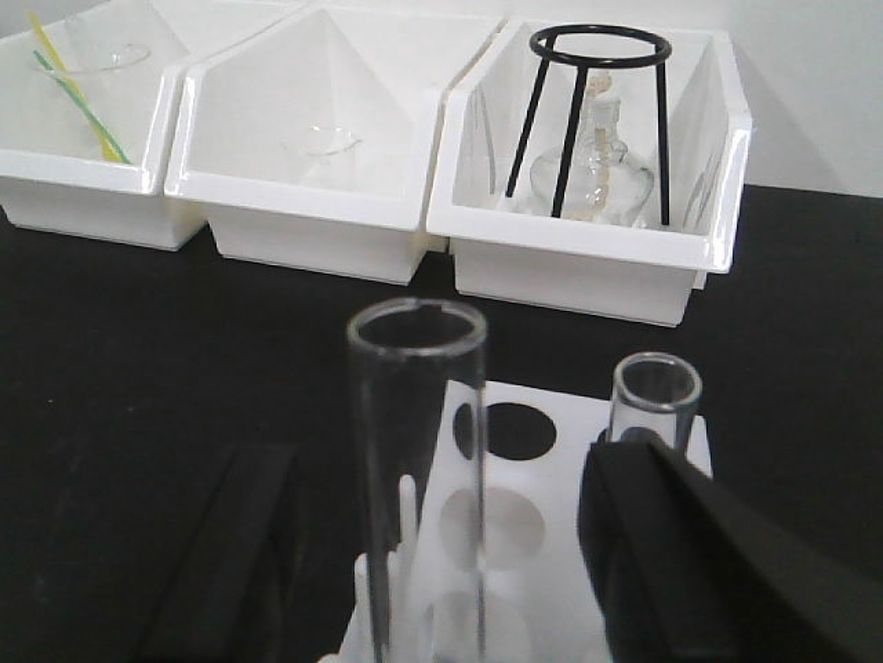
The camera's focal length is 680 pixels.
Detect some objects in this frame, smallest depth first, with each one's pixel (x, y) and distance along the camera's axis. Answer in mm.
clear glass tube: [417, 366], 90 mm
clear glass tube: [654, 394], 134 mm
white plastic bin: [502, 247], 375 mm
white plastic bin: [54, 174], 411 mm
clear glass flask: [606, 184], 423 mm
white plastic bin: [381, 78], 556 mm

